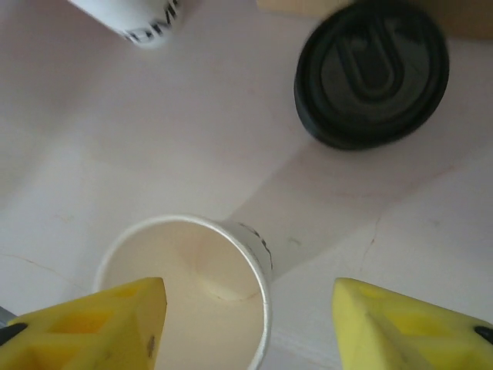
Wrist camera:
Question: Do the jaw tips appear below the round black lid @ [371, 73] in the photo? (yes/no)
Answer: Yes

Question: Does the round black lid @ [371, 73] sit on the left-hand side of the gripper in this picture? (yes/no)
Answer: No

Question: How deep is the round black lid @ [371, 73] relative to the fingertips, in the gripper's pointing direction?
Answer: 4.9 in

